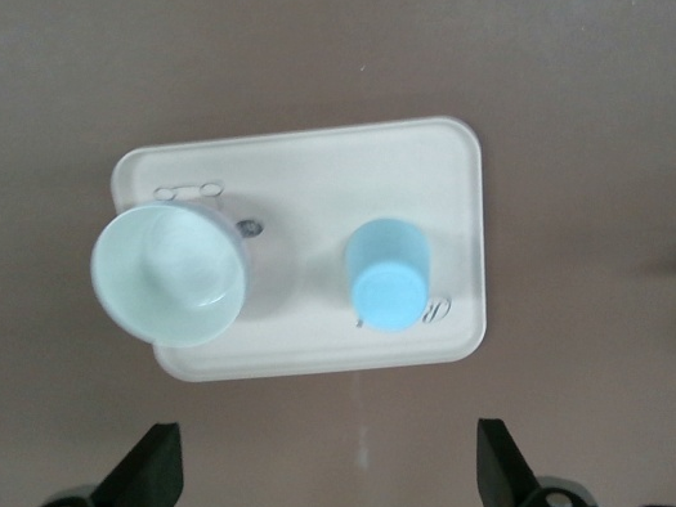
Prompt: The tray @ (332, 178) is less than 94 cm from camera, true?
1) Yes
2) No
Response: 1

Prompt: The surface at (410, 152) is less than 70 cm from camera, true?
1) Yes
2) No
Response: 1

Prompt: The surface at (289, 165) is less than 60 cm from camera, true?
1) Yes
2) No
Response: 1

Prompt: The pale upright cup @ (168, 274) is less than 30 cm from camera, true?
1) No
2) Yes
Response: 1

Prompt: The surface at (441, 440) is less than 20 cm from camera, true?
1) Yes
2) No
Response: 2

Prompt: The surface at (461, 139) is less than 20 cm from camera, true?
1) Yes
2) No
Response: 2

